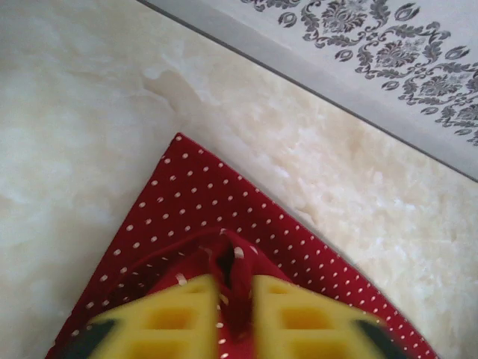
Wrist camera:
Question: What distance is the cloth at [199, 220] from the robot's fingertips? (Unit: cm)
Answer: About 12.1 centimetres straight-line.

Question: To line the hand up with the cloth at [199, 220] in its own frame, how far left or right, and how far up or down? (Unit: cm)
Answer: Move 2.6 centimetres to the left and 4.6 centimetres down.

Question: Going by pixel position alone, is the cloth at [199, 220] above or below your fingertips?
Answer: In the frame, the cloth at [199, 220] is above the fingertips.

